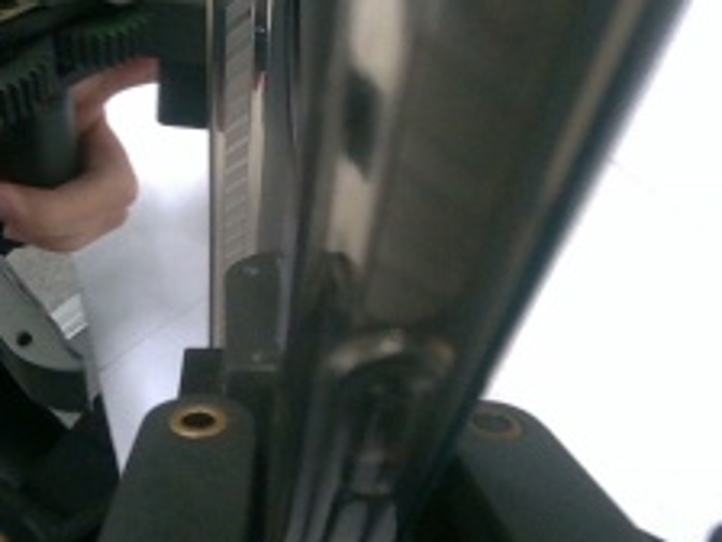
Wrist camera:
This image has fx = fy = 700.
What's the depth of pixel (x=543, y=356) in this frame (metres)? 0.215
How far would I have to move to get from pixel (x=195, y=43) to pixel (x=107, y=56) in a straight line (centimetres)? 2.3
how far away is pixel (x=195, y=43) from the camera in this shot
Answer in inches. 7.0
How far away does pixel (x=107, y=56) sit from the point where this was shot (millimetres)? 168
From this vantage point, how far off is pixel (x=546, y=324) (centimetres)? 22.1
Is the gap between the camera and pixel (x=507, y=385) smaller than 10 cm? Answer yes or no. No
